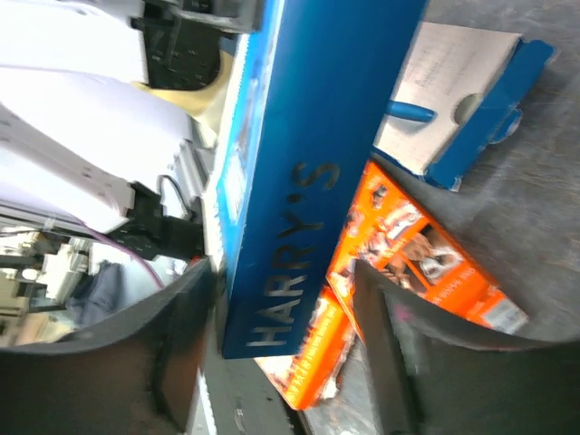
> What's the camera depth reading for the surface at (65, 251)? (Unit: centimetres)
134
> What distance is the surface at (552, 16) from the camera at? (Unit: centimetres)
26
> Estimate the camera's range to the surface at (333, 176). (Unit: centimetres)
10
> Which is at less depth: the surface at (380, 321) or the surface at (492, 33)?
surface at (380, 321)
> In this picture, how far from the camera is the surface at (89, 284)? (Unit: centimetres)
85
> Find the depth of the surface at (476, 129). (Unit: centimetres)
25
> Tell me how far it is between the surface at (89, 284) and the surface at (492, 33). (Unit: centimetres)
91
